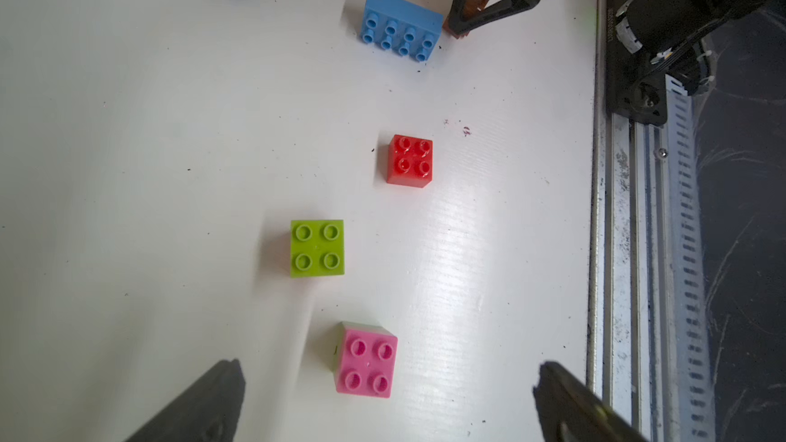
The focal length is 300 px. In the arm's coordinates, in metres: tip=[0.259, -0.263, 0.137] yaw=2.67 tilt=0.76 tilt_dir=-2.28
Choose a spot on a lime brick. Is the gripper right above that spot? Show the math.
Lime brick: pixel (317, 249)
Where the gripper would land: (356, 338)
Gap right in the picture ≈ -0.025 m
Gap up in the picture ≈ 0.048 m
Picture right, in the arm's axes = (cos(yaw), sin(yaw)) = (cos(2.67), sin(2.67)) = (-0.891, 0.454)
Picture up, in the arm's axes = (-sin(yaw), cos(yaw)) = (-0.454, -0.891)
Move = gap right × picture right + gap up × picture up = -0.025 × (-0.891, 0.454) + 0.048 × (-0.454, -0.891) = (0.000, -0.054) m
Goal = tip + move = (0.259, -0.263) + (0.000, -0.054) = (0.259, -0.317) m
Distance to move = √(0.000² + (-0.054)²) = 0.054 m
Lined up (within 0.02 m)? 0.054 ≥ 0.02, so no
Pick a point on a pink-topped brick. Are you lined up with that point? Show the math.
Pink-topped brick: pixel (368, 360)
Where the gripper would land: (356, 338)
Gap right in the picture ≈ 0.008 m
Gap up in the picture ≈ -0.011 m
Picture right, in the arm's axes = (cos(yaw), sin(yaw)) = (cos(2.67), sin(2.67)) = (-0.891, 0.454)
Picture up, in the arm's axes = (-sin(yaw), cos(yaw)) = (-0.454, -0.891)
Move = gap right × picture right + gap up × picture up = 0.008 × (-0.891, 0.454) + (-0.011) × (-0.454, -0.891) = (-0.002, 0.013) m
Goal = tip + move = (0.259, -0.263) + (-0.002, 0.013) = (0.257, -0.250) m
Distance to move = √((-0.002)² + 0.013²) = 0.013 m
Lined up (within 0.02 m)? 0.013 < 0.02, so yes
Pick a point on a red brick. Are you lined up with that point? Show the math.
Red brick: pixel (410, 160)
Where the gripper would land: (356, 338)
Gap right in the picture ≈ 0.039 m
Gap up in the picture ≈ 0.113 m
Picture right, in the arm's axes = (cos(yaw), sin(yaw)) = (cos(2.67), sin(2.67)) = (-0.891, 0.454)
Picture up, in the arm's axes = (-sin(yaw), cos(yaw)) = (-0.454, -0.891)
Move = gap right × picture right + gap up × picture up = 0.039 × (-0.891, 0.454) + 0.113 × (-0.454, -0.891) = (-0.086, -0.083) m
Goal = tip + move = (0.259, -0.263) + (-0.086, -0.083) = (0.173, -0.346) m
Distance to move = √((-0.086)² + (-0.083)²) = 0.120 m
Lined up (within 0.02 m)? 0.120 ≥ 0.02, so no
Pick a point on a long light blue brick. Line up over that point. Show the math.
Long light blue brick: pixel (400, 26)
Where the gripper would land: (356, 338)
Gap right in the picture ≈ 0.029 m
Gap up in the picture ≈ 0.218 m
Picture right, in the arm's axes = (cos(yaw), sin(yaw)) = (cos(2.67), sin(2.67)) = (-0.891, 0.454)
Picture up, in the arm's axes = (-sin(yaw), cos(yaw)) = (-0.454, -0.891)
Move = gap right × picture right + gap up × picture up = 0.029 × (-0.891, 0.454) + 0.218 × (-0.454, -0.891) = (-0.125, -0.181) m
Goal = tip + move = (0.259, -0.263) + (-0.125, -0.181) = (0.134, -0.444) m
Distance to move = √((-0.125)² + (-0.181)²) = 0.220 m
Lined up before moving (within 0.02 m)? 0.220 ≥ 0.02, so no
